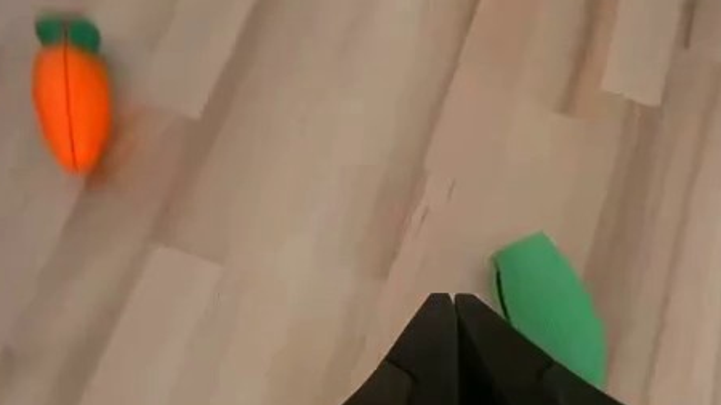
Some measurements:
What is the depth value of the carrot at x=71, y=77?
27.9 cm.

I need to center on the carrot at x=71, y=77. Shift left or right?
Left.

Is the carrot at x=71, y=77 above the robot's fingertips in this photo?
Yes.

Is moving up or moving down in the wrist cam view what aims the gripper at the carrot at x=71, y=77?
Up.

